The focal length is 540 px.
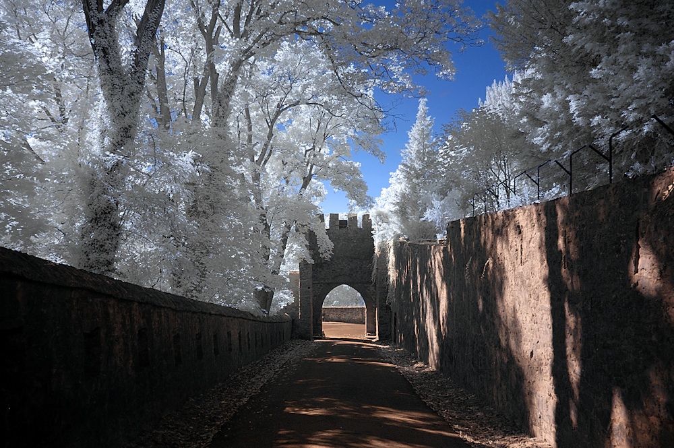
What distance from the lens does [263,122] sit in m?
23.3

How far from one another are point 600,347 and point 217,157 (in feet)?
31.2

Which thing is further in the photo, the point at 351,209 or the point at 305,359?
the point at 351,209

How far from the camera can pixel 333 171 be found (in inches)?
975

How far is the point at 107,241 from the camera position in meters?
9.23

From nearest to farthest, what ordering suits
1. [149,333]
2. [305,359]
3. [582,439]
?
1. [582,439]
2. [149,333]
3. [305,359]

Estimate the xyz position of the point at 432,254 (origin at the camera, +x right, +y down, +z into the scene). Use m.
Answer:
(2.23, 0.72, 12.58)

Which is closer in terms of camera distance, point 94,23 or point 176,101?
point 94,23

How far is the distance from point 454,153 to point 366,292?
12303 millimetres

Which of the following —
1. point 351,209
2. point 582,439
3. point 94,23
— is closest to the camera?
point 582,439

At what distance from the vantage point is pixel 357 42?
40.1ft

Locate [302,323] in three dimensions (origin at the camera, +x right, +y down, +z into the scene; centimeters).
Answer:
(-177, 508, 2745)

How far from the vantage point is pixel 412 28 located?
12000 millimetres

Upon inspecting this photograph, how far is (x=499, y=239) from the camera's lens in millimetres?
7582

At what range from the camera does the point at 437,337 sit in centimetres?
1204

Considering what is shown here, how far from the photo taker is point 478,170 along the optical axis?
18.2 m

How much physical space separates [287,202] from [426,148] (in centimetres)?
1567

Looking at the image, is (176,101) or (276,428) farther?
(176,101)

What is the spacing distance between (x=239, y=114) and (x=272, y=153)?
301 centimetres

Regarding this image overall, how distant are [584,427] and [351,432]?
2.47 m

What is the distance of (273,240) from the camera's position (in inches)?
757

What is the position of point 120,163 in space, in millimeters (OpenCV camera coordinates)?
(-3743, -1048, 9312)

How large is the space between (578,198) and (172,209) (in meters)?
6.94
